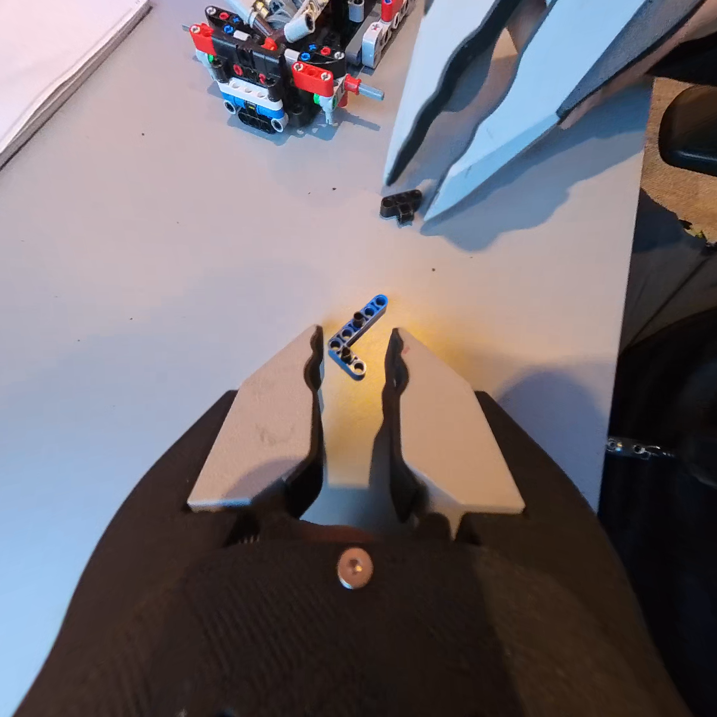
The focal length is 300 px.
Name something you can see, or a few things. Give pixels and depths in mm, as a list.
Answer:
- connector (401, 202): 165 mm
- partly built model (279, 73): 155 mm
- blue L-shaped beam (354, 338): 149 mm

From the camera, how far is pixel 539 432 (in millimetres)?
144

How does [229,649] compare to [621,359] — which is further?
[621,359]

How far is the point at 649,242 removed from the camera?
10.66 inches

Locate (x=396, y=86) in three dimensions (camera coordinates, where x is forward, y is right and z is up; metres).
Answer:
(0.193, 0.024, 0.175)

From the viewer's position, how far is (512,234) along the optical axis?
0.169 metres

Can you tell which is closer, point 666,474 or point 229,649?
point 229,649

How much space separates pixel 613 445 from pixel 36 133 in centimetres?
40.3

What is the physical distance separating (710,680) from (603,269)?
0.197 metres

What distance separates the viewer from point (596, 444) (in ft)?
0.469

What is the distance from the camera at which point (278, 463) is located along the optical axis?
72mm

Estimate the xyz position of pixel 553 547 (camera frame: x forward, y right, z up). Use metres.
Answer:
(0.056, 0.037, -0.035)

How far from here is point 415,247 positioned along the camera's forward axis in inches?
6.57

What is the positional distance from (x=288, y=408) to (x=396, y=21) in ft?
0.861

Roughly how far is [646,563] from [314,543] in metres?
0.212

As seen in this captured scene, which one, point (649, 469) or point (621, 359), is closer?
point (649, 469)

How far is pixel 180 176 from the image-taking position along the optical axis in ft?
0.577

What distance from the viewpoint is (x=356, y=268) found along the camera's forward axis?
16.4 centimetres
